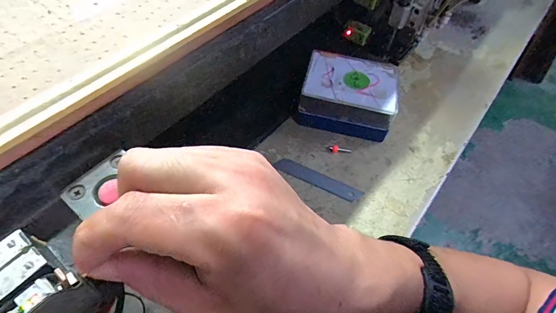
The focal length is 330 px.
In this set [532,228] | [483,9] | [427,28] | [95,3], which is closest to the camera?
[95,3]

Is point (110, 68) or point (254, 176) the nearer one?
point (254, 176)

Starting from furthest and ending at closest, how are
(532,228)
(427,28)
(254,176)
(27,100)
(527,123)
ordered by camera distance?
(527,123), (532,228), (427,28), (27,100), (254,176)

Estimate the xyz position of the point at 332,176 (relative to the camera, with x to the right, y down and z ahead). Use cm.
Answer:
(6.0, 2.2, 36.3)

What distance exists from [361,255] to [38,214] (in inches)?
7.06

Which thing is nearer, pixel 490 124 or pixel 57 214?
pixel 57 214

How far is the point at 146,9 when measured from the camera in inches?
8.80

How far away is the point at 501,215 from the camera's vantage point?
1103 mm

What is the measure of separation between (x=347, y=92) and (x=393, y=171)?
0.10m

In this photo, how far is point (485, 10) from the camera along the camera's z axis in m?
0.61

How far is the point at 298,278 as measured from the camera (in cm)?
14.2

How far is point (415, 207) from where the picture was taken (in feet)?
1.14

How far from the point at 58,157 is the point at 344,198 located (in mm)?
259

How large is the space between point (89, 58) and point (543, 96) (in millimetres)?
1614

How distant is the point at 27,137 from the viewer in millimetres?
164

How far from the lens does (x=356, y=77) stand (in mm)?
379

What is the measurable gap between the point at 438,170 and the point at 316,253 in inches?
10.88

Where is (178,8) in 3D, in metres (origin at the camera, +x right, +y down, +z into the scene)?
(-0.068, -0.102, 0.225)

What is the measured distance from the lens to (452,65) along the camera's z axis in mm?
489

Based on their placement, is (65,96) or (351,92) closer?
(65,96)

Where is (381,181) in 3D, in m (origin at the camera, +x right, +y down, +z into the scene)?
(0.114, 0.027, 0.362)

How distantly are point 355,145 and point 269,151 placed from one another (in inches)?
4.04

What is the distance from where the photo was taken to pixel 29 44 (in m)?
0.20
